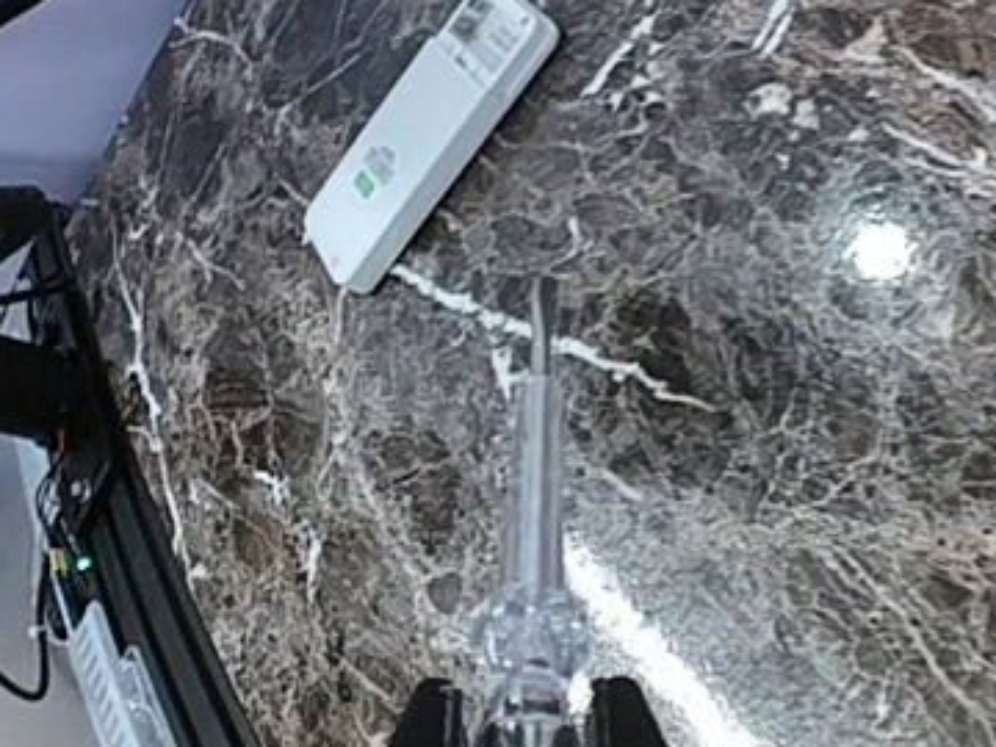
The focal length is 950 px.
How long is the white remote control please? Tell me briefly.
It's 13.6 cm long.
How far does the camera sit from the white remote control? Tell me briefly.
Roughly 37.2 cm from the viewpoint.
